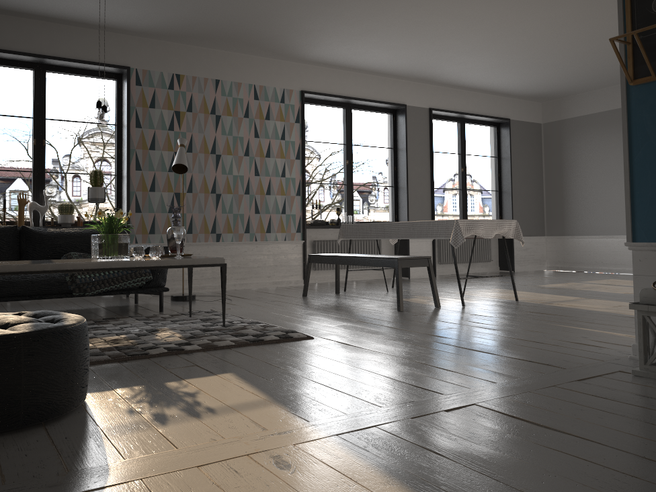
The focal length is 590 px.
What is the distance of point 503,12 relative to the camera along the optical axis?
6179 millimetres

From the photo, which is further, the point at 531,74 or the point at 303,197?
the point at 531,74

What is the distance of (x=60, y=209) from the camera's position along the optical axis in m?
6.43

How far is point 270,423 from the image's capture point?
2.11m

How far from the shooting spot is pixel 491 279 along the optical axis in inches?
339

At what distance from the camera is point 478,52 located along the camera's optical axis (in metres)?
7.54

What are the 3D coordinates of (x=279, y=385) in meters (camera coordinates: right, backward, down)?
(-0.21, -2.65, 0.61)

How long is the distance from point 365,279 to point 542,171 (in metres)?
4.16

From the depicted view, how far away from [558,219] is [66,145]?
3186 centimetres

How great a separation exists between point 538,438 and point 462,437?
24 centimetres

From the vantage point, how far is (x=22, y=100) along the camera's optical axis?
33622mm

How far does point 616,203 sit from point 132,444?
929 cm

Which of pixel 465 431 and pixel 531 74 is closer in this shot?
pixel 465 431

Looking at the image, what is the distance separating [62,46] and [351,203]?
4257 mm

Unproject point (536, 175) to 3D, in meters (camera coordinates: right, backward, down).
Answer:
(3.71, -10.52, -1.25)

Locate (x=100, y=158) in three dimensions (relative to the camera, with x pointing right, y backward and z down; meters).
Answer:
(-13.89, -35.95, -5.31)

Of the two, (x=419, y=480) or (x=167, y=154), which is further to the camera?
(x=167, y=154)

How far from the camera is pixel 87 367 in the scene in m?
2.35

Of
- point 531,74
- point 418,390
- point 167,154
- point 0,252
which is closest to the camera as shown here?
point 418,390

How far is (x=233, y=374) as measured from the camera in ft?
9.38

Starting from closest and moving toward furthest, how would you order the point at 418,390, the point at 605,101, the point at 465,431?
the point at 465,431
the point at 418,390
the point at 605,101

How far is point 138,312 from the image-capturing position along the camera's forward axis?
17.3ft

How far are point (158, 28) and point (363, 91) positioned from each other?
3144 millimetres
